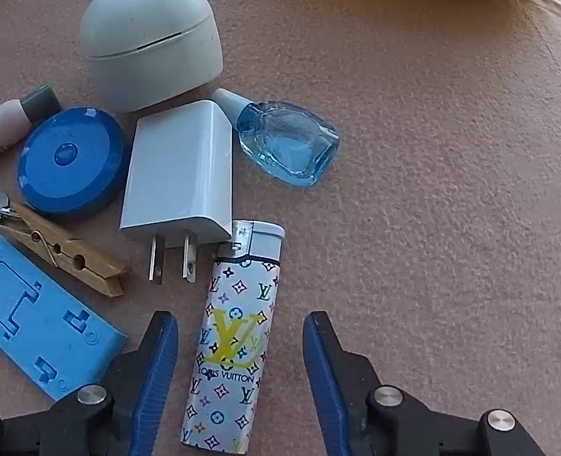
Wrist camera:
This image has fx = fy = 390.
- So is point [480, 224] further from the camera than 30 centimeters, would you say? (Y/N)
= N.
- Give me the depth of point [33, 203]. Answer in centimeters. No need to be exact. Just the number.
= 13
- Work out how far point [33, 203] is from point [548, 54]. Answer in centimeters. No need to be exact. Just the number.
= 32
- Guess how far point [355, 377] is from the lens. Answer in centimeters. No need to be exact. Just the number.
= 9
